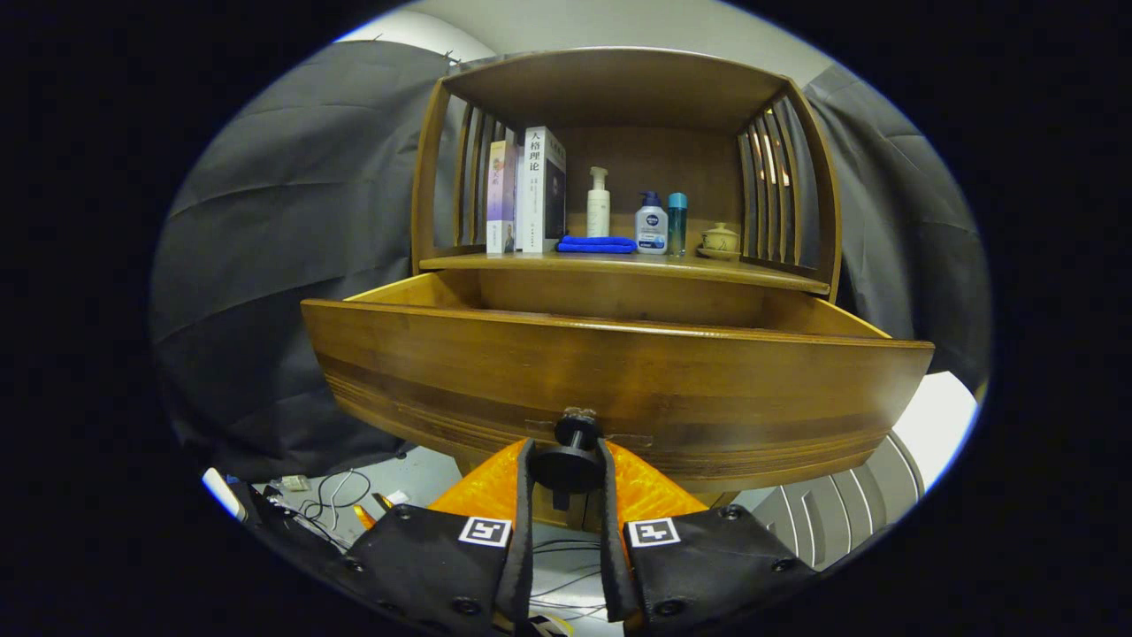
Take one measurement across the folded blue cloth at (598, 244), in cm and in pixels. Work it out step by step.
Physical span ≈ 13.3 cm
Edges: (558, 244), (636, 245)
Span in the image = √((636 - 558)² + (245 - 244)²) = 78 px
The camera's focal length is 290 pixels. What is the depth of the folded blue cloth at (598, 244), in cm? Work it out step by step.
Distance = focal length · physical span / span in the image = 290 · 13.3 / 78 = 49.4 cm
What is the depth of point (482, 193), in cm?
45.8
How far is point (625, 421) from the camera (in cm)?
15.3
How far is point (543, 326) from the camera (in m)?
0.14
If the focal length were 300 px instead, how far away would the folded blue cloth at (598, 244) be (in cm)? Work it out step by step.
Distance = focal length · physical span / span in the image = 300 · 13.3 / 78 = 51.2 cm
